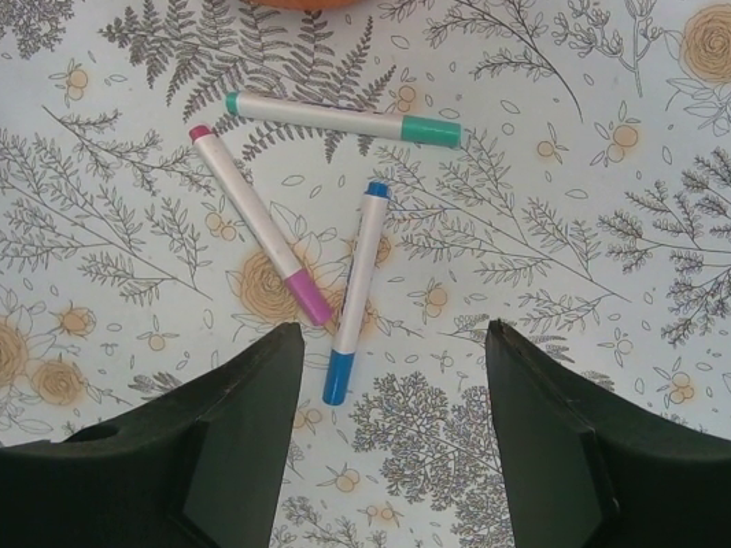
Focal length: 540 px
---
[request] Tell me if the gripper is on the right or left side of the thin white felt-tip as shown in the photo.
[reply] Right.
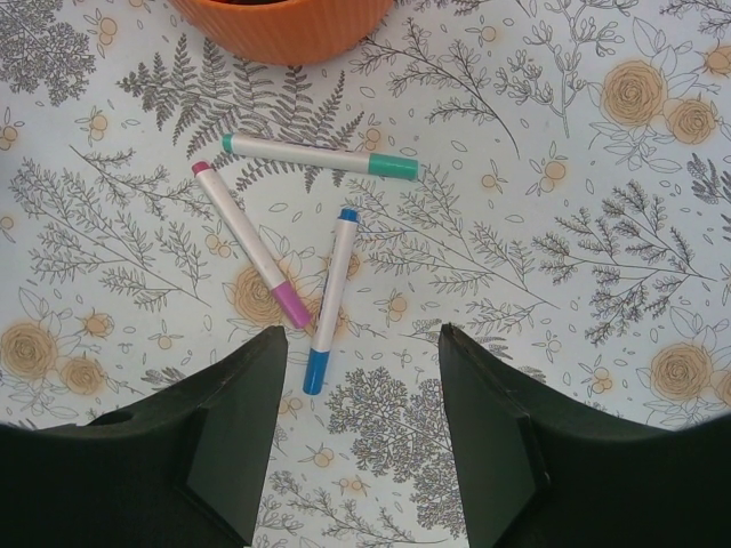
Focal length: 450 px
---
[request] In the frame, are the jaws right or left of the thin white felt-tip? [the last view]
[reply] Right.
